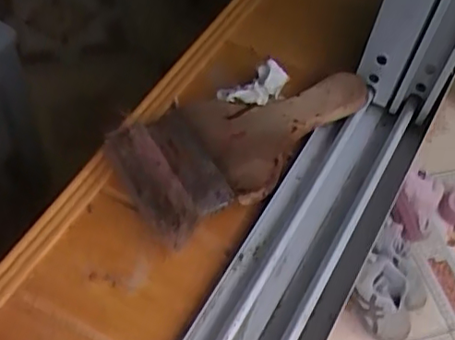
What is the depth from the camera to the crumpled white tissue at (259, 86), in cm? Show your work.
Edges: (218, 99), (276, 62)
True span across the view ≈ 5.1 cm
Span in the image = sqrt((276 - 218)^2 + (99 - 62)^2) = 69 px
Focal length ≈ 590 px
Distance = focal length * true span / span in the image = 590 * 5.1 / 69 = 43.6 cm
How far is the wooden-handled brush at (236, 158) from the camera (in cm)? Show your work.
Edges: (132, 198), (361, 78)
True span across the view ≈ 18.4 cm
Span in the image = sqrt((361 - 132)^2 + (198 - 78)^2) = 259 px
Distance = focal length * true span / span in the image = 590 * 18.4 / 259 = 41.9 cm
